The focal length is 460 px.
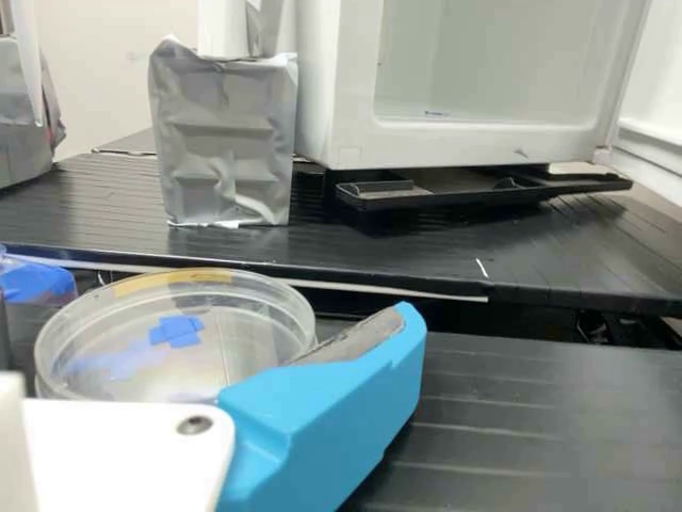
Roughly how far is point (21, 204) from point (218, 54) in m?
0.198

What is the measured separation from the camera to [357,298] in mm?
288

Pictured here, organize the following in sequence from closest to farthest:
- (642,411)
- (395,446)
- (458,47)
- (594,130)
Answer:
(395,446) < (642,411) < (594,130) < (458,47)

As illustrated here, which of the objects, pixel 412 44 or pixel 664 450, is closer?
pixel 664 450

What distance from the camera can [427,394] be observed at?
0.173m

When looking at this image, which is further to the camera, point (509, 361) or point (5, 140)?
point (5, 140)

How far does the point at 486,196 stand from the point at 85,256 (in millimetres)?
294

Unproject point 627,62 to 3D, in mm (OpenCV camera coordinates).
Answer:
(267, -184, 446)

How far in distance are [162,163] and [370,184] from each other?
0.497 ft

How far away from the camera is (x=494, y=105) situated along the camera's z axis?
0.579m

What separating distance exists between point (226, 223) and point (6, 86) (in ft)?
0.695

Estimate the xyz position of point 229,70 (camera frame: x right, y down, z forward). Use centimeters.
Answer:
(-7.5, -12.0, 30.3)

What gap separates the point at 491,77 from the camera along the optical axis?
1.912ft

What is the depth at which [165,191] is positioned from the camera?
32.7 centimetres

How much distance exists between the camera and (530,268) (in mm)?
306

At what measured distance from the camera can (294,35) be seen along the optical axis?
1.190 ft

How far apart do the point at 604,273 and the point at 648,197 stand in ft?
0.845

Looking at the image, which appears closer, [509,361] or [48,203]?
[509,361]

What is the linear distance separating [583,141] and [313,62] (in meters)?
0.299

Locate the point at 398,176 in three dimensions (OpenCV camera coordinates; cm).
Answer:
(4.6, -6.9, 40.2)

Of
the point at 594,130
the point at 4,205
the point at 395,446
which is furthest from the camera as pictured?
the point at 594,130

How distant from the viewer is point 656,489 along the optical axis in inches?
5.61

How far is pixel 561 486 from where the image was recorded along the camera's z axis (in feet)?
0.460
